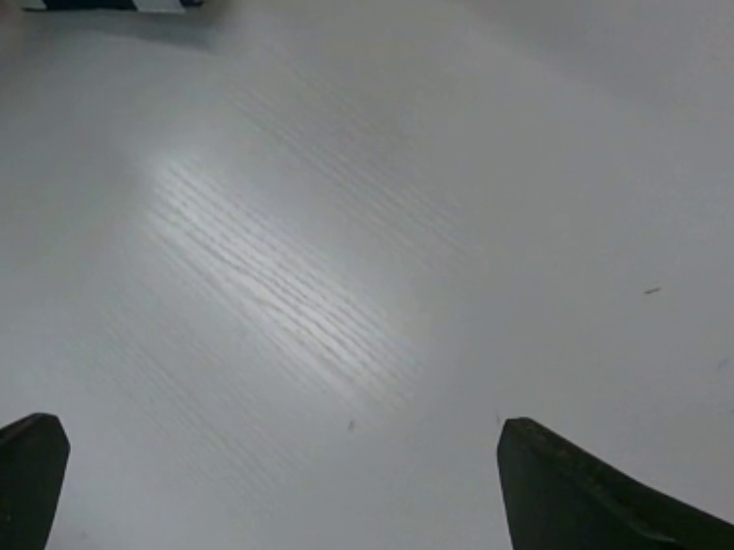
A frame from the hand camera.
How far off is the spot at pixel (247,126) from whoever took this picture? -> approx. 42.9 cm
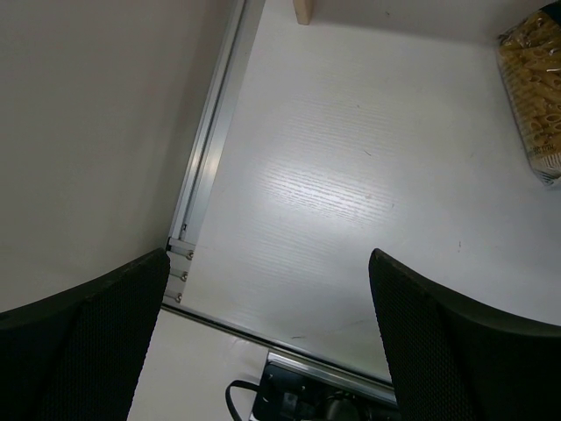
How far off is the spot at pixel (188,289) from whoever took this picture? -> approx. 44.0 cm
